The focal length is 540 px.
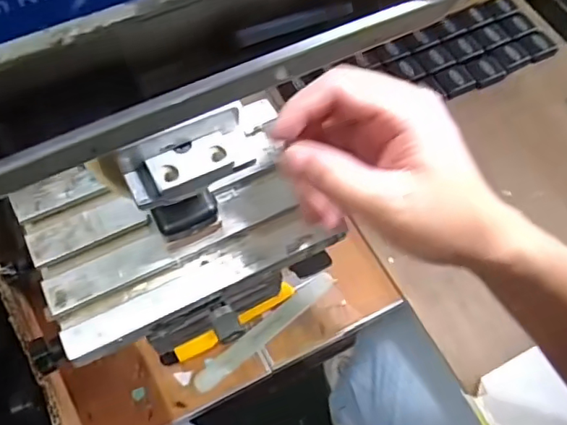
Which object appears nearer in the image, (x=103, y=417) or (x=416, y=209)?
(x=416, y=209)

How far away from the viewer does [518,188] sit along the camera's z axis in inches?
25.37

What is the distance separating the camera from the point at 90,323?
1.045 feet

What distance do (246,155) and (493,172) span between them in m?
0.391

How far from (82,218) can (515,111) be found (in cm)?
54.2

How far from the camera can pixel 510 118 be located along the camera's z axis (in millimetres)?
665

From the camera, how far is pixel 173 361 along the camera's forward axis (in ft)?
1.694

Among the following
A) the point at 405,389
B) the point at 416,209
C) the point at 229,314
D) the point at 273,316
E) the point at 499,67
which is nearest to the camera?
the point at 416,209

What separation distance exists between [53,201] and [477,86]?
0.551m

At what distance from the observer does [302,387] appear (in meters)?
1.191

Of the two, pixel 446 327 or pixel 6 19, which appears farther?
pixel 446 327

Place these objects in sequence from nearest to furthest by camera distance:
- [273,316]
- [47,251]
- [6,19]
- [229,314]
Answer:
[6,19], [47,251], [229,314], [273,316]

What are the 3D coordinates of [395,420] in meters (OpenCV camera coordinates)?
(0.131, 0.243, 0.631)

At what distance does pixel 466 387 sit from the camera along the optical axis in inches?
20.55

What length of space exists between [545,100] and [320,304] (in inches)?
15.58

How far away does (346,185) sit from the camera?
0.281 m

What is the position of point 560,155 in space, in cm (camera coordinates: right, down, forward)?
(32.8, -6.8, 65.1)

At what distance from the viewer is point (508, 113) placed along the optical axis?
0.669 meters

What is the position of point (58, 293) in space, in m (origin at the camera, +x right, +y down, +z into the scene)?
(-0.137, 0.049, 0.324)

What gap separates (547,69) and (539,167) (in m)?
0.153

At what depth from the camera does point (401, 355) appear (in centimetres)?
64.6

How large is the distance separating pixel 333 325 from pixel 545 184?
307 mm

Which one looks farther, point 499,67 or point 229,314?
point 499,67
